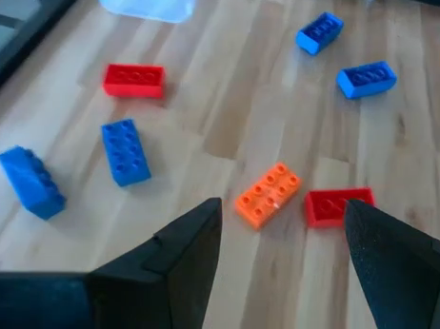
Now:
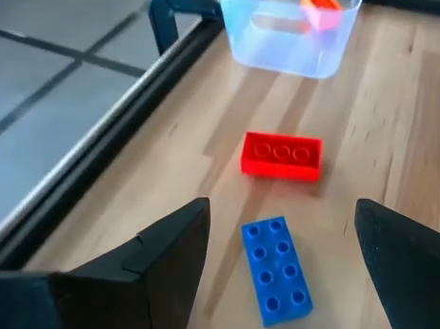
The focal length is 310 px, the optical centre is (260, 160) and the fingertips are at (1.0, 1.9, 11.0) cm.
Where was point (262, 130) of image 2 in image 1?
[122, 63]
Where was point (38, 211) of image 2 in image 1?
out of view
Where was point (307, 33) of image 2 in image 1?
out of view
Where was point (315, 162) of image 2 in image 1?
[158, 82]
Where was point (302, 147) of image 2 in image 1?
[149, 73]
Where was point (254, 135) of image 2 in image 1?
[113, 66]
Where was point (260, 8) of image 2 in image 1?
out of view
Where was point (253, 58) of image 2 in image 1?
[122, 6]
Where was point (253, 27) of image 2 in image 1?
out of view
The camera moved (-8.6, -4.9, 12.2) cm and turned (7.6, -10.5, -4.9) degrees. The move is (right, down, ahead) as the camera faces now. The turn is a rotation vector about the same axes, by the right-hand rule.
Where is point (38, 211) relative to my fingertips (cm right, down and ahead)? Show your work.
Same point in image 1: out of view, so can't triangulate
Depth by eye: about 23.1 cm
Right of the camera: about -16.8 cm
Down from the camera: about 3.9 cm
Offset = (right, down, depth) - fingertips = (-16.8, 3.9, 23.1) - (1.0, 1.9, 11.0) = (-17.8, 2.0, 12.1) cm
Between the fingers? no
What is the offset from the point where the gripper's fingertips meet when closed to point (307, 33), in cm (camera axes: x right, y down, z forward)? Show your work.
Same point in image 1: out of view, so can't triangulate
Depth by eye: about 30.0 cm
Right of the camera = (x - centre x) * depth / focal length = (307 - 260) * 30.0 / 310 = 4.5 cm
Down from the camera = (y - centre y) * depth / focal length = (33 - 160) * 30.0 / 310 = -12.3 cm
Offset = (right, down, depth) - fingertips = (4.5, -12.3, 30.0) - (1.0, 1.9, 11.0) = (3.5, -14.2, 19.0) cm
Between the fingers? no
